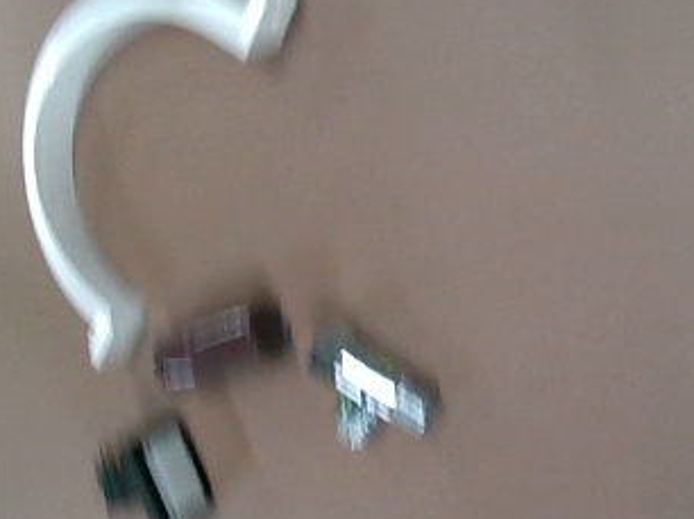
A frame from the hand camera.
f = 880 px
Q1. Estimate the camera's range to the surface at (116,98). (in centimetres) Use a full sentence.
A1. Looking through the camera, the surface at (116,98) is about 42.8 centimetres away.

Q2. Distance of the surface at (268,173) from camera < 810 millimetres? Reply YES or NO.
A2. YES

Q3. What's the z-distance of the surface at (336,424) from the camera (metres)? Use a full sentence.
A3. The surface at (336,424) sits 0.406 metres from the camera.

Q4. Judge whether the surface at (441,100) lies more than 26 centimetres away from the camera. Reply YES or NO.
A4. YES

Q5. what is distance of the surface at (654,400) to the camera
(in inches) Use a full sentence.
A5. Measured from the camera, the surface at (654,400) is 13.2 inches away.

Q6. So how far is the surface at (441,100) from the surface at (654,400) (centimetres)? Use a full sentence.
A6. The actual distance between the surface at (441,100) and the surface at (654,400) is close to 14.6 centimetres.

